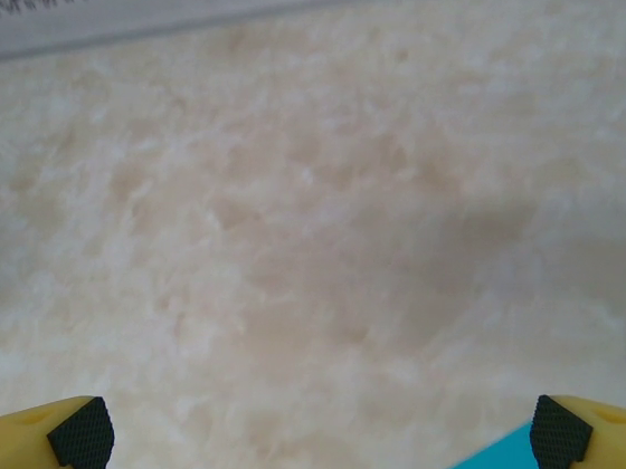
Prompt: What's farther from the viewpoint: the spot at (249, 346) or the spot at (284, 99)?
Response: spot at (284, 99)

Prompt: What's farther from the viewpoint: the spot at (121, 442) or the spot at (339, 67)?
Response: spot at (339, 67)

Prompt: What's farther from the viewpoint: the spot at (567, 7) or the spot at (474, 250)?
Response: spot at (567, 7)

